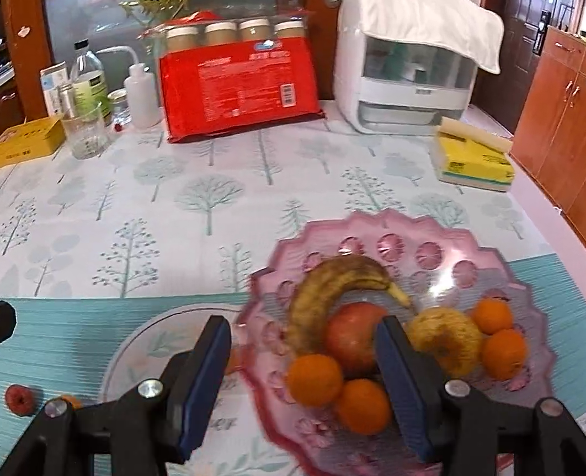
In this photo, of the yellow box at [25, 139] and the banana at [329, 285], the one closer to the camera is the banana.
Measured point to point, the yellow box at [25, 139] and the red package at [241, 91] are 46.0 centimeters apart.
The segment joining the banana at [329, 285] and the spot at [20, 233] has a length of 45.4 centimeters.
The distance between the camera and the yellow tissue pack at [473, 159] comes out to 47.0 centimeters.
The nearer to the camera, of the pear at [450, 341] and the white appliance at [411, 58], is the pear.
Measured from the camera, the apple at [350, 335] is 25.0 centimeters away.
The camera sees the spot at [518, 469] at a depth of 5.5 centimeters.
